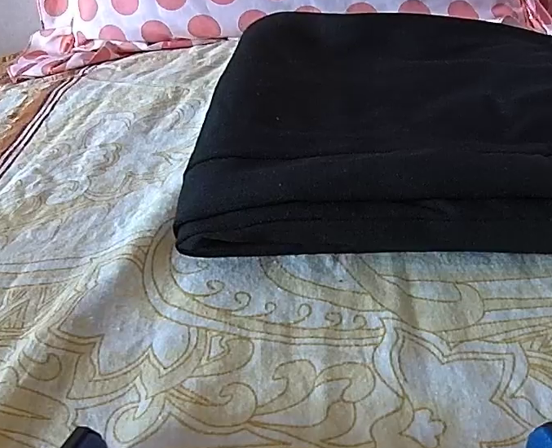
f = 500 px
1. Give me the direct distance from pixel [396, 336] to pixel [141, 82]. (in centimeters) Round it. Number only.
27
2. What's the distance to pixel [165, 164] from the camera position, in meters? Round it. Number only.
0.23
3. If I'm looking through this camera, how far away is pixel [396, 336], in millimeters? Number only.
138
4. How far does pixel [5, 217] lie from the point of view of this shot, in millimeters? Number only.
208
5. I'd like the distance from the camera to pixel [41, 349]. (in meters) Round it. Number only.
0.14
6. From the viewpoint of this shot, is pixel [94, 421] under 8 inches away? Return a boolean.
True
